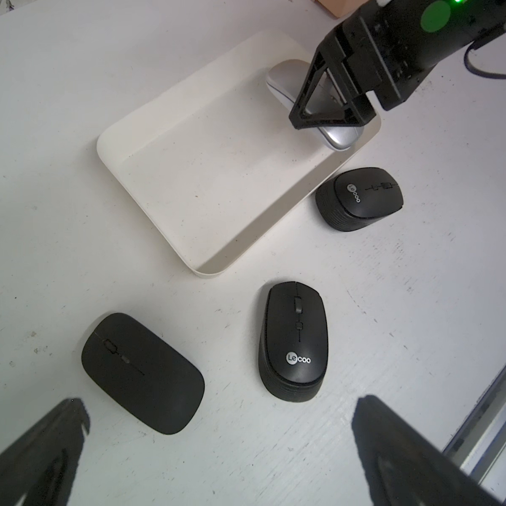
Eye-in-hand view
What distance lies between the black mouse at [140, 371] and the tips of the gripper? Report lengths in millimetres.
166 millimetres
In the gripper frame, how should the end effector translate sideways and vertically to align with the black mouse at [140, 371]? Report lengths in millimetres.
69 millimetres to the left, 106 millimetres down
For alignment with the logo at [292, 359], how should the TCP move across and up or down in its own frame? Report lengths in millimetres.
58 millimetres to the right, 97 millimetres down
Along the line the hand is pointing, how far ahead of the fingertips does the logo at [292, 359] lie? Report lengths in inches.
4.4 inches
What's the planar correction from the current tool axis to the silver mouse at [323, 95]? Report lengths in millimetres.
88 millimetres to the right, 88 millimetres up
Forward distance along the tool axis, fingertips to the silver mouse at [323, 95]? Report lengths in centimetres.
21.4 centimetres
